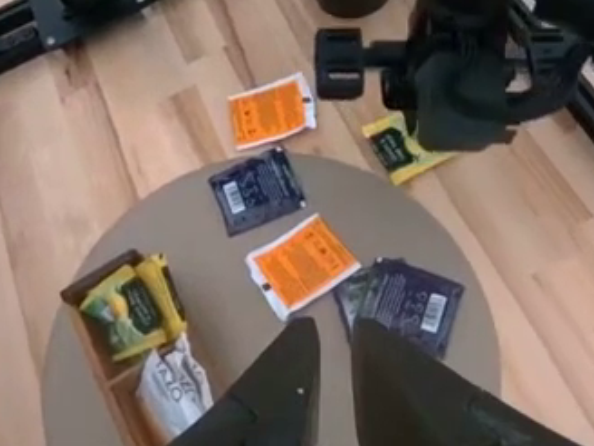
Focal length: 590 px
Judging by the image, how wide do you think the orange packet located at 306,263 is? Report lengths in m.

~0.08 m.

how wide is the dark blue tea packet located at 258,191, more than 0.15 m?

Nope.

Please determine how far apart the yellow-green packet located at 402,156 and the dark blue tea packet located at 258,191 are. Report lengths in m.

~0.13 m.

